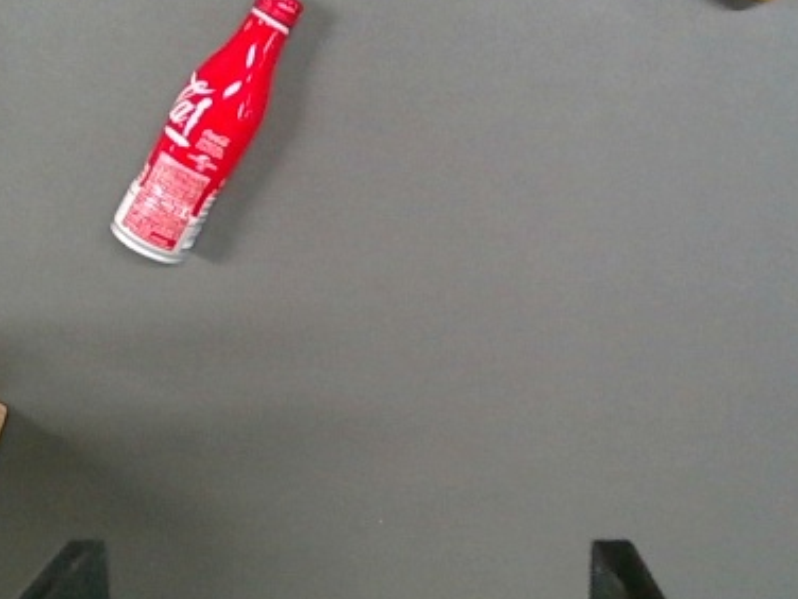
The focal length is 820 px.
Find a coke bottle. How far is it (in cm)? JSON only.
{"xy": [219, 109], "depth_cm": 50.5}
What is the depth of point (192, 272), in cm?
57.0
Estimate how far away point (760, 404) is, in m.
0.584
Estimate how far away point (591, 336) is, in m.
0.575
